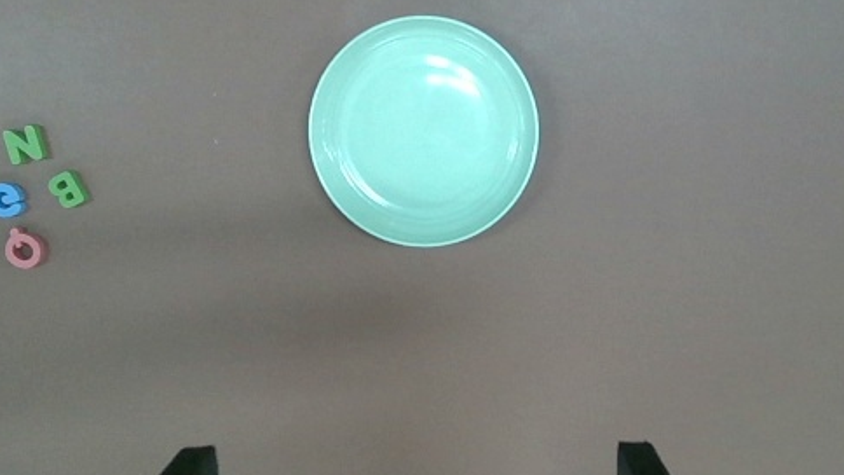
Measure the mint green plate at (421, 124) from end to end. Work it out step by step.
Physical span ≈ 19.8 cm
Endpoints: (423, 16), (423, 245)
Span in pixels = 245 - 16 = 229 px
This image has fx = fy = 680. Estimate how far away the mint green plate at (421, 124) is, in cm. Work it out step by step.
Distance from the camera = focal length * physical span / span in pixels = 680 * 19.8 / 229 = 58.8 cm
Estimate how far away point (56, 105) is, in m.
0.600
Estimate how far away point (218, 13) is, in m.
0.588
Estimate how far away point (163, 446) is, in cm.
65.4
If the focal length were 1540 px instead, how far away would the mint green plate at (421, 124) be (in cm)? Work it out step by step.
Distance from the camera = focal length * physical span / span in pixels = 1540 * 19.8 / 229 = 133.2 cm
